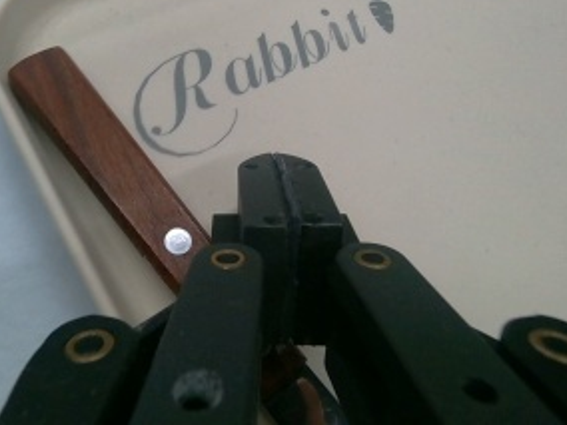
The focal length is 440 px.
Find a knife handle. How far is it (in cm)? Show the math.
Position in the image: (56, 94)
Endpoints: (88, 185), (136, 146)
Apparent size = sqrt((136 - 88)^2 + (185 - 146)^2) = 62 px
True size: about 1.5 cm
Depth = focal length * true size / apparent size = 440 * 1.5 / 62 = 10.6 cm
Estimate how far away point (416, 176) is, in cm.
12.8
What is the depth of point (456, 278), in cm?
11.7
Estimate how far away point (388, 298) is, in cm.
6.2
